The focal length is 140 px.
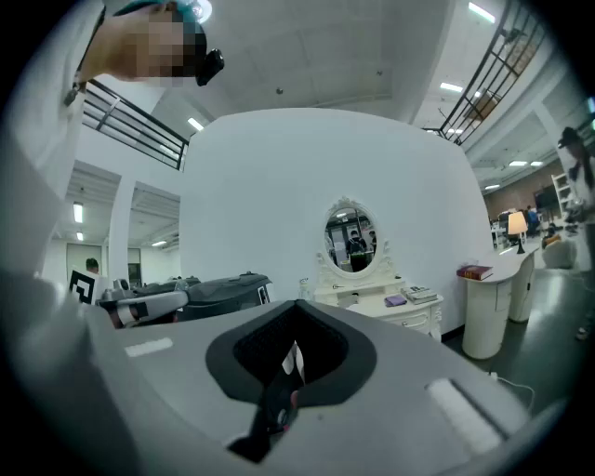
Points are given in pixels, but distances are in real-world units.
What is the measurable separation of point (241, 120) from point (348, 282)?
253.2 cm

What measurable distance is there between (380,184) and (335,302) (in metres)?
1.115

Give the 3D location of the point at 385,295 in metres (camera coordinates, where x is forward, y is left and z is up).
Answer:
(0.948, -0.680, -0.478)

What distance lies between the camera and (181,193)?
72.93 inches

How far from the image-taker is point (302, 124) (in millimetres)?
1427

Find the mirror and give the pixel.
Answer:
[351, 239]

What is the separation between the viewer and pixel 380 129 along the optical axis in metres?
1.213

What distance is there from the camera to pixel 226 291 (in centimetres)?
67.2

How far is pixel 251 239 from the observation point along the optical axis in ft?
4.661

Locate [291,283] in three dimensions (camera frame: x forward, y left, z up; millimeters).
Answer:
(1264, 62, -455)

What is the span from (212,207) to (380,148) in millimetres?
2054

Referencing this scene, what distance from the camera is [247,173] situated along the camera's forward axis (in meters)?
1.523

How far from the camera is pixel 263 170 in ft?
4.824

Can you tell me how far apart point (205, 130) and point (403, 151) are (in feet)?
9.866

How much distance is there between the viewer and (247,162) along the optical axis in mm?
1544

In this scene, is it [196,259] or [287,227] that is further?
[196,259]

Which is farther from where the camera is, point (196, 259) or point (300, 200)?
point (196, 259)
